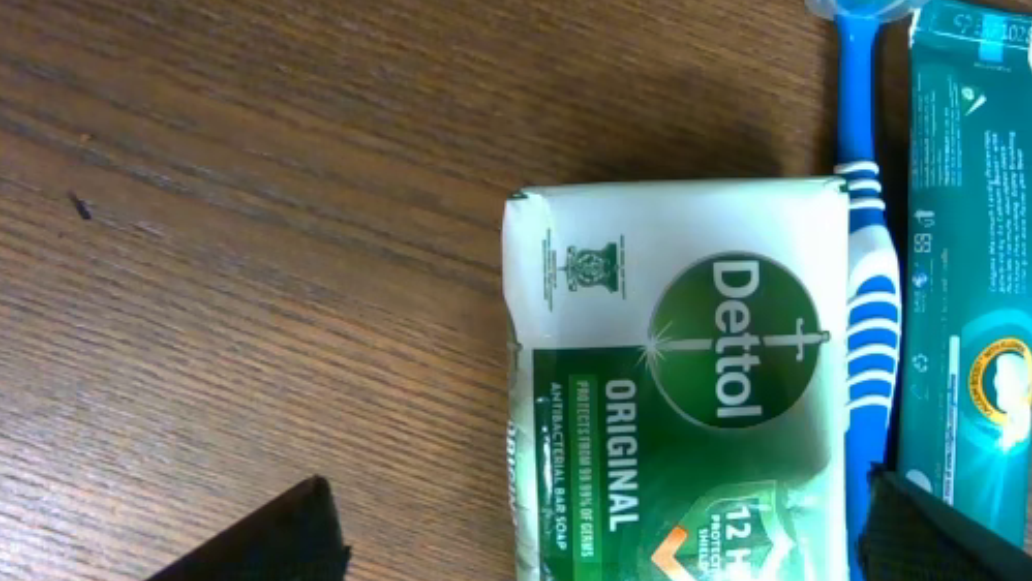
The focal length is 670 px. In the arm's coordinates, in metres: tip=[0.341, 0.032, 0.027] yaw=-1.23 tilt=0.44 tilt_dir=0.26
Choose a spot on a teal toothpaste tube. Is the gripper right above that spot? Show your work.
Teal toothpaste tube: at (985, 52)
Where the gripper would land: (599, 496)
Error right in the picture ≈ 0.072 m
Error up in the picture ≈ 0.075 m
Picture right, in the arm's axes = (cos(yaw), sin(yaw)) = (cos(-1.23), sin(-1.23)) = (0.334, -0.942)
Picture up, in the arm's axes = (-sin(yaw), cos(yaw)) = (0.942, 0.334)
Move = error right * picture right + error up * picture up = 0.072 * (0.334, -0.942) + 0.075 * (0.942, 0.334) = (0.095, -0.043) m
Target = tip + move = (0.341, 0.032) + (0.095, -0.043) = (0.436, -0.011) m
Length of the move = sqrt(0.095^2 + (-0.043)^2) = 0.104 m
Lined up (within 0.02 m)? 0.104 >= 0.02, so no
